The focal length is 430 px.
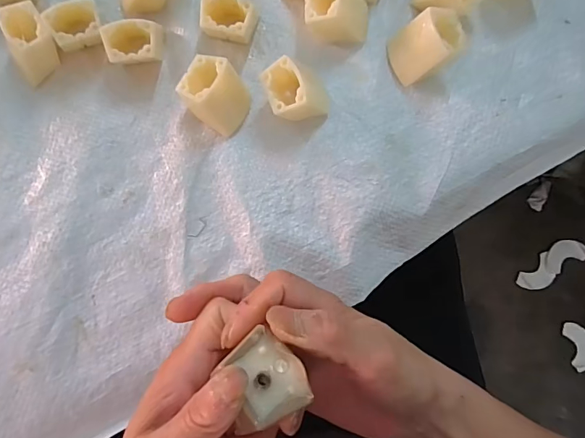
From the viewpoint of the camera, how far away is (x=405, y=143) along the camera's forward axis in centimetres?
31.0

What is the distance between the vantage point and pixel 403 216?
0.303 meters

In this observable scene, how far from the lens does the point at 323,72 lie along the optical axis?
1.030 feet

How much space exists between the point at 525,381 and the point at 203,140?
3.310 ft

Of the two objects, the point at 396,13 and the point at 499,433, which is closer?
the point at 499,433

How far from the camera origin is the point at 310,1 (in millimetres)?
298

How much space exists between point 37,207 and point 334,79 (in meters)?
0.228

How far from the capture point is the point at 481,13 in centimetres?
32.9

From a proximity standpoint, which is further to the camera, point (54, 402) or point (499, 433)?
point (54, 402)

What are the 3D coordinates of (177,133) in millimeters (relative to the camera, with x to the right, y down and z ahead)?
(-82, -61, 297)

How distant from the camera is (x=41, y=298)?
10.47 inches

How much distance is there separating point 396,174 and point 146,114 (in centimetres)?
18.3

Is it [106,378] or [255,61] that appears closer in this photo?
[106,378]

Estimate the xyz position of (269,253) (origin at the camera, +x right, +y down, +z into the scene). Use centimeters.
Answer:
(-1.6, 2.3, 28.4)

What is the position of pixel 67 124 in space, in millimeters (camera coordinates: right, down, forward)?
(-160, -67, 292)

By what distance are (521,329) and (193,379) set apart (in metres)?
1.028

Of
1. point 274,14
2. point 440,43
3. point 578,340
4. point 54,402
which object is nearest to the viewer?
point 54,402

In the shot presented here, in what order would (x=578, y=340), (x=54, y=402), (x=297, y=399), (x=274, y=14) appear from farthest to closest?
1. (x=578, y=340)
2. (x=274, y=14)
3. (x=54, y=402)
4. (x=297, y=399)

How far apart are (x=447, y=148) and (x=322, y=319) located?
18.0cm

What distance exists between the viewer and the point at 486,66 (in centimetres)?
32.4

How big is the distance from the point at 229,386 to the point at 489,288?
38.83 inches

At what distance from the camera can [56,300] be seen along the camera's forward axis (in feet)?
0.876

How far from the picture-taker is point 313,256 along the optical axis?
28.9 cm
